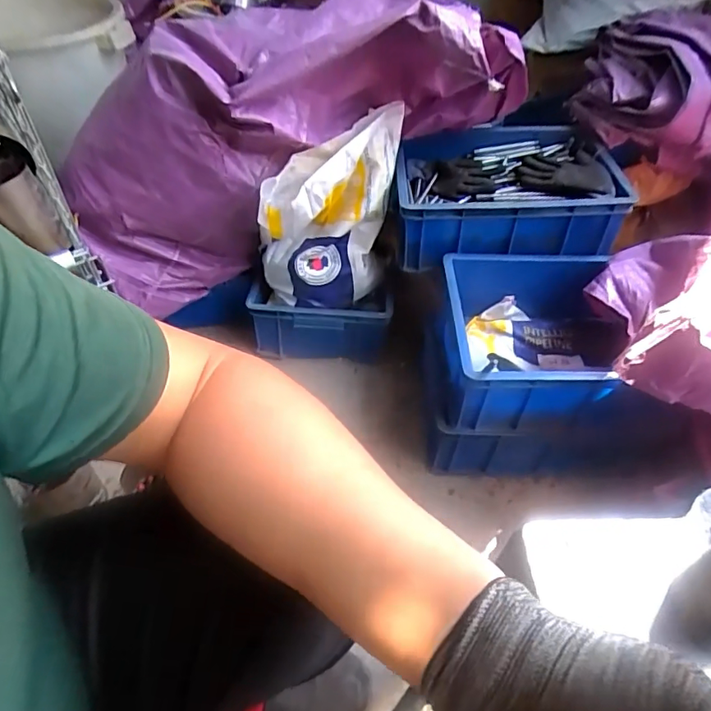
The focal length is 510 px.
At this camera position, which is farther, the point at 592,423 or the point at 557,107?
the point at 557,107

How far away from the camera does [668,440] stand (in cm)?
78.3

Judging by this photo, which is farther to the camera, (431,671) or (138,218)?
(138,218)

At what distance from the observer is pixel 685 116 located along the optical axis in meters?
0.86

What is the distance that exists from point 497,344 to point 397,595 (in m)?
0.77

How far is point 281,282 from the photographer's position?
3.355 feet

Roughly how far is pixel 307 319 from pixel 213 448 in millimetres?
730

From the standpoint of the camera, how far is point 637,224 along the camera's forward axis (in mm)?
1102

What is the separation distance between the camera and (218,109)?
77.1 centimetres

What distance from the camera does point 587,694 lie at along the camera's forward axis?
190 mm

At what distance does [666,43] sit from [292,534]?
41.98 inches

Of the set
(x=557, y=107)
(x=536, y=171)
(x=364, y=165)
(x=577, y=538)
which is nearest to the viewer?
(x=577, y=538)

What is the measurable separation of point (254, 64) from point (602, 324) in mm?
756

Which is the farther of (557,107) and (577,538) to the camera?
(557,107)

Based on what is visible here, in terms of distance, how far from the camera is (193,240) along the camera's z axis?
95.1 cm

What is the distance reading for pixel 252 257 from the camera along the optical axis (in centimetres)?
107.7

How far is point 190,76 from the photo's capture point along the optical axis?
2.528 feet

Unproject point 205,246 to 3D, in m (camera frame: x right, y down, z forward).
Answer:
(-0.287, -0.208, 0.977)

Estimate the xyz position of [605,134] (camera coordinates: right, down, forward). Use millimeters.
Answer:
(481, -425, 982)

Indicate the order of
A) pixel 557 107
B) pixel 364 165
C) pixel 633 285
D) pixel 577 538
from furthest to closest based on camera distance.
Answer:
pixel 557 107 > pixel 364 165 > pixel 633 285 > pixel 577 538

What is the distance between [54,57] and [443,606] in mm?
1421

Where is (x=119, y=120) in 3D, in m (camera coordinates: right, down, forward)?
(-0.391, -0.390, 0.846)

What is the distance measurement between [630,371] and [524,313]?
0.35 meters
